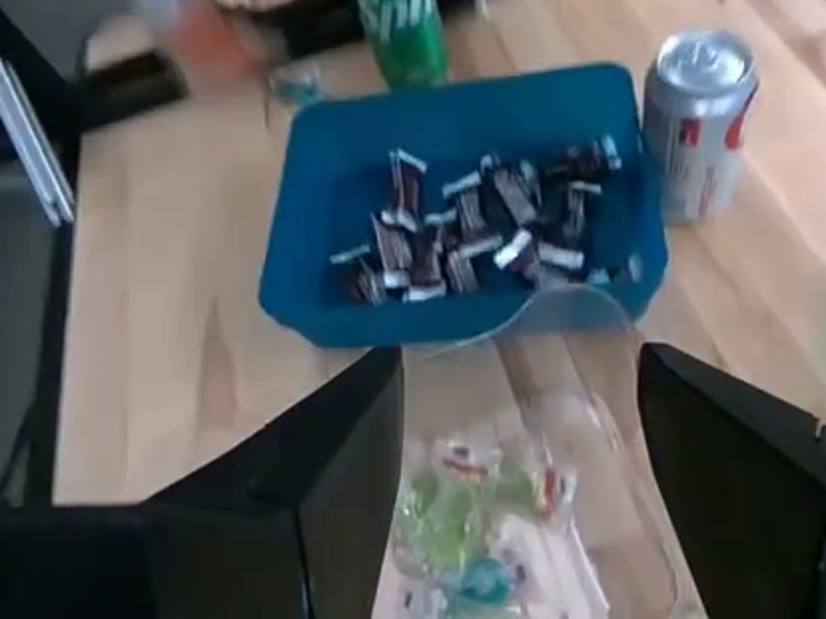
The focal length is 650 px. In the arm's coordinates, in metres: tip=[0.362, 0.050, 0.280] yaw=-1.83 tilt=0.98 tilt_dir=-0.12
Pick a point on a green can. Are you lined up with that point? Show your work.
Green can: at (392, 0)
Going straight down, the gripper lands at: (597, 598)
Offset right in the picture ≈ -0.110 m
Offset up in the picture ≈ 0.396 m
Picture right, in the arm's axes = (cos(yaw), sin(yaw)) = (cos(-1.83), sin(-1.83)) = (-0.256, -0.967)
Picture up, in the arm's axes = (-sin(yaw), cos(yaw)) = (0.967, -0.256)
Move = offset right × picture right + offset up × picture up = -0.110 × (-0.256, -0.967) + 0.396 × (0.967, -0.256) = (0.411, 0.005) m
New position = tip + move = (0.362, 0.050) + (0.411, 0.005) = (0.773, 0.055) m
Length of the move = √(0.411² + 0.005²) = 0.411 m
Lined up (within 0.02 m)? 0.411 ≥ 0.02, so no
